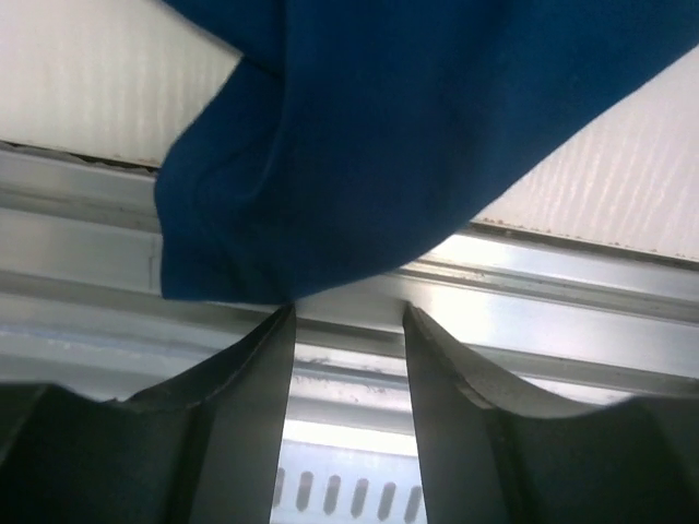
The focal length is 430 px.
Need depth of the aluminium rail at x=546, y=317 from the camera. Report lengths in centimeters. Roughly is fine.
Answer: ~15 cm
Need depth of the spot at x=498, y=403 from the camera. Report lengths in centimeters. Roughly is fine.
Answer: ~7 cm
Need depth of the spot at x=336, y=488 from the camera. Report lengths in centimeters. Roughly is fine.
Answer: ~16 cm
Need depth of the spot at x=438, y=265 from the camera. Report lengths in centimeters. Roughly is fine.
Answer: ~15 cm
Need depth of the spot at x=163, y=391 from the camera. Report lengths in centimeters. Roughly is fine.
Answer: ~8 cm
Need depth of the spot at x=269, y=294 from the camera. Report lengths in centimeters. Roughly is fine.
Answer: ~14 cm
